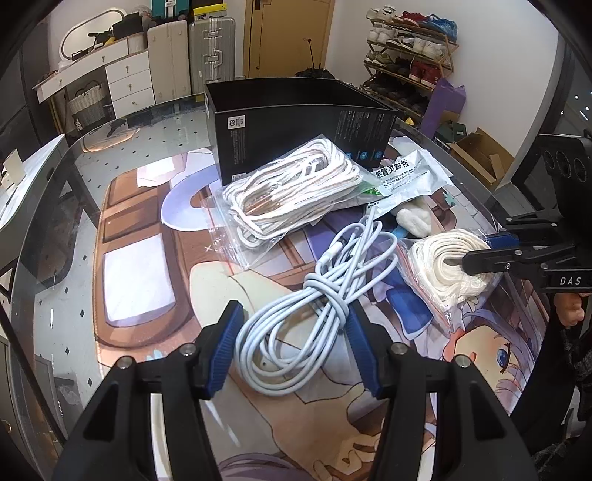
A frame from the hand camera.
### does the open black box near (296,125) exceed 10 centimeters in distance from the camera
yes

